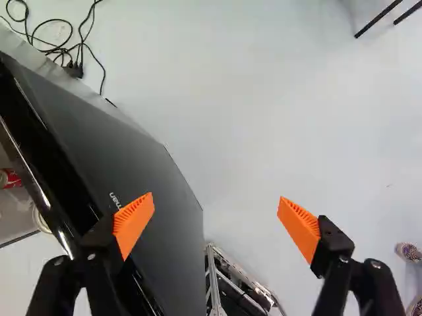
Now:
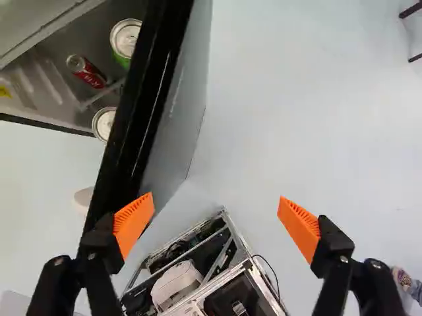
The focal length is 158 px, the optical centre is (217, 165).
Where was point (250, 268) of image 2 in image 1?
out of view
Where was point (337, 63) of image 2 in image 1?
[283, 64]
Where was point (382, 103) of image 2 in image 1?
[339, 88]
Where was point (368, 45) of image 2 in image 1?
[309, 36]
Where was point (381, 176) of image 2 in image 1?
[360, 159]
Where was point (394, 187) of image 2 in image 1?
[377, 166]
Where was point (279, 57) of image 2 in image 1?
[224, 76]
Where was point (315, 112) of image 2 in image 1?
[275, 118]
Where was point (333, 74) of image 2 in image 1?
[281, 76]
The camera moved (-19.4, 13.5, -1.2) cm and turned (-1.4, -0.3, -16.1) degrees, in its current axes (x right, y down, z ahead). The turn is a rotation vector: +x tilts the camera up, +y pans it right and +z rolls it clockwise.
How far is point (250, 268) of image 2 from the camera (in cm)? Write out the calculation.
Match in image 1: out of view, so can't triangulate
Depth by eye ≈ 43.2 cm
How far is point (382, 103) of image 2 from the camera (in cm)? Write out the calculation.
Match in image 1: (339, 88)
Lens distortion: too large to triangulate
Depth by eye ≈ 109.0 cm
